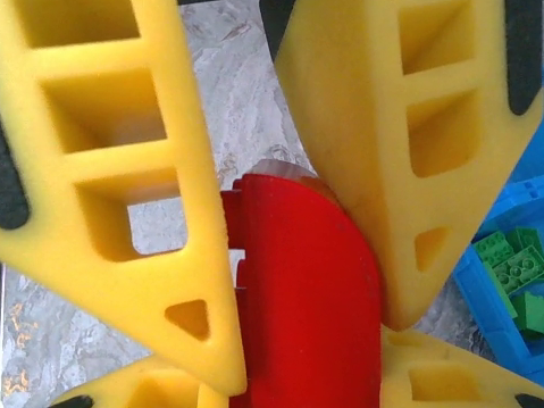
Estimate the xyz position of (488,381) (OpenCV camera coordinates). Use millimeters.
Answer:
(32, 26, 65)

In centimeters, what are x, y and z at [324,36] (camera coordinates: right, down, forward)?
(0.8, -2.4, 6.3)

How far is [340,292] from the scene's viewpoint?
0.057 meters

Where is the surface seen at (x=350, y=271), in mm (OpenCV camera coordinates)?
(10, 9, 58)

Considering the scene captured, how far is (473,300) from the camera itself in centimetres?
45.1

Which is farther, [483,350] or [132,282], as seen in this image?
[483,350]

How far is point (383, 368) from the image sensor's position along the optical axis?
72 millimetres

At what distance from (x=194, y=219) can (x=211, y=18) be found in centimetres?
59.4

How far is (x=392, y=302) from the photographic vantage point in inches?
2.46

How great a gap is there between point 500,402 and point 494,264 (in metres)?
0.482

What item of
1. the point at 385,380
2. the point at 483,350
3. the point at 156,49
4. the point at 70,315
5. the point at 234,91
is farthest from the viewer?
the point at 234,91

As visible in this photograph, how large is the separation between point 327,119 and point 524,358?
0.437 meters

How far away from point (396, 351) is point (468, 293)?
42.6 cm

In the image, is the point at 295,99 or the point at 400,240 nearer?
the point at 400,240

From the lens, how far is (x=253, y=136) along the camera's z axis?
20.33 inches

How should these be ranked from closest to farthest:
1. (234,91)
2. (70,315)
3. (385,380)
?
(385,380)
(70,315)
(234,91)

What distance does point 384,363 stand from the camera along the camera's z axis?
0.073 m

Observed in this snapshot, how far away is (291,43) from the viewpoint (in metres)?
0.080

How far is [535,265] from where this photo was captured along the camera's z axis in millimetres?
474

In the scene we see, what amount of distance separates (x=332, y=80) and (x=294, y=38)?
0.060ft

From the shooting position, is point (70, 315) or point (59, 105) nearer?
point (59, 105)

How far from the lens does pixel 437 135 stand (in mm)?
64

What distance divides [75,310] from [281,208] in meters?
0.388
